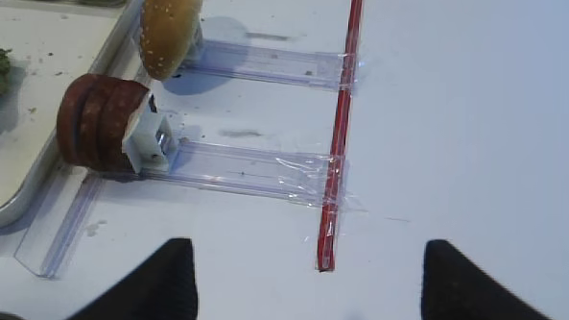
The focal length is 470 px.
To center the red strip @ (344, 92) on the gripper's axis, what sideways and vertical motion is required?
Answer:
Go 31 mm right and 28 mm down.
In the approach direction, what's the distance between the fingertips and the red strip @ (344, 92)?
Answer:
That'd be 276 mm.
